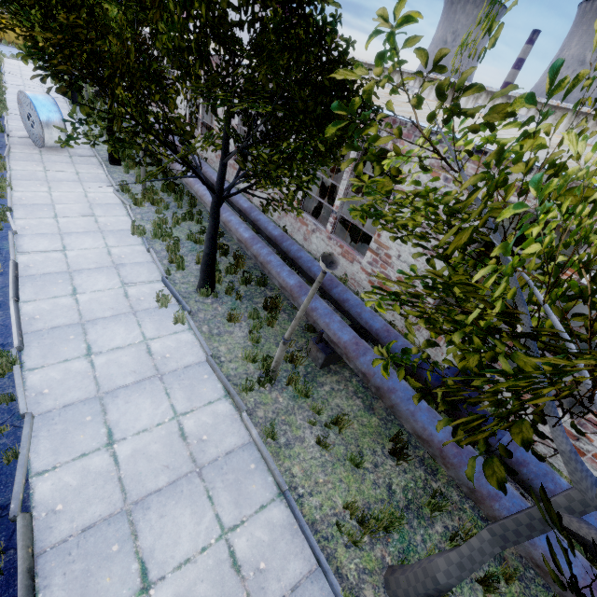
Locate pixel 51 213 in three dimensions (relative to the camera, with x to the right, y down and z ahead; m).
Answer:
(-7.75, -2.68, 9.38)

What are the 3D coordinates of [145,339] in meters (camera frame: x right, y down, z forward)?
(-3.33, 0.88, 6.48)

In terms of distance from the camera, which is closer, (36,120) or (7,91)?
(36,120)

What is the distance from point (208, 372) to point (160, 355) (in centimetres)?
106

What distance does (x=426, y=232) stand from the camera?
230 cm

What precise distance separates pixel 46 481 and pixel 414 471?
593cm

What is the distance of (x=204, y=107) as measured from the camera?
16578 mm

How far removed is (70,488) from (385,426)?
17.8 feet

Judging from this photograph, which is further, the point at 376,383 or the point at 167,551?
the point at 376,383

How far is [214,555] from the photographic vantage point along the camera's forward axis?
13.1ft

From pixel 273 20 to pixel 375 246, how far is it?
6.02 metres

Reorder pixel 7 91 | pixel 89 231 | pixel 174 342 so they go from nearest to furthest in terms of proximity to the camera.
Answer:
pixel 174 342, pixel 89 231, pixel 7 91

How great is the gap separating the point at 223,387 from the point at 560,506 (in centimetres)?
511

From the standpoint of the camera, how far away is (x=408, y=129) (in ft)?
25.0

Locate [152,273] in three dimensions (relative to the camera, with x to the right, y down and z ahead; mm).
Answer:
(-4023, -681, 8227)

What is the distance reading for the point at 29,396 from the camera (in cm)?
498

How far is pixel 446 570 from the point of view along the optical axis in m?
3.33

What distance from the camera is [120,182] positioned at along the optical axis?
1236cm

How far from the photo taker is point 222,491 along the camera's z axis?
4602 mm

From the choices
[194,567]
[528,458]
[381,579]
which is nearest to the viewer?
[194,567]

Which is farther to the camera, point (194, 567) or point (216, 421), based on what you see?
point (216, 421)

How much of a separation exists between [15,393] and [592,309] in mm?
7593

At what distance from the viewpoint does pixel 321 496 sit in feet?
16.0
